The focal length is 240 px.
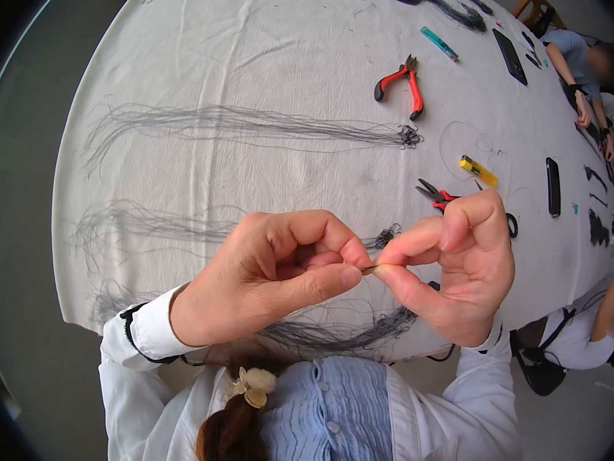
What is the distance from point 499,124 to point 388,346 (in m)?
0.424

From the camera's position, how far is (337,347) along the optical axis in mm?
273

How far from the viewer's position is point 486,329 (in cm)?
11.2

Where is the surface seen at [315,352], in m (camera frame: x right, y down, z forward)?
(0.009, 0.154, 0.270)

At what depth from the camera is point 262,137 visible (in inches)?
10.03

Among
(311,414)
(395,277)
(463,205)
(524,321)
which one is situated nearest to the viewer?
(463,205)

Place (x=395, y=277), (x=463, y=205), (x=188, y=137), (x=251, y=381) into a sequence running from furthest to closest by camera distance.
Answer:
(x=188, y=137) → (x=251, y=381) → (x=395, y=277) → (x=463, y=205)

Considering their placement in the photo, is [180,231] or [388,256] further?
[180,231]

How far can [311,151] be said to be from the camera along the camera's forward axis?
260mm

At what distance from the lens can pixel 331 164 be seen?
0.264 m

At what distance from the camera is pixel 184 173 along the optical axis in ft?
0.814

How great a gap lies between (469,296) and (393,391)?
15.2cm

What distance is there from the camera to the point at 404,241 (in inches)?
4.84

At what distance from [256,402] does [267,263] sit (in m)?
0.132

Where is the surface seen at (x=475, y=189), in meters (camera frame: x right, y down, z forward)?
(0.250, -0.062, 0.284)

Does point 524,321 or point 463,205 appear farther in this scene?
point 524,321

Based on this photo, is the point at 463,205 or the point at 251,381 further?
the point at 251,381

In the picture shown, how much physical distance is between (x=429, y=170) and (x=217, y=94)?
0.291m

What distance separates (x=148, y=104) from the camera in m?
0.235

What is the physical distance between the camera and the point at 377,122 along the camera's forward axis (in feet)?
0.873

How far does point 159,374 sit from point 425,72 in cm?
57.0

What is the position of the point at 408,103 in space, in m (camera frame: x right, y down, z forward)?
(0.137, -0.176, 0.269)

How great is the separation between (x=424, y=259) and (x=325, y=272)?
71mm
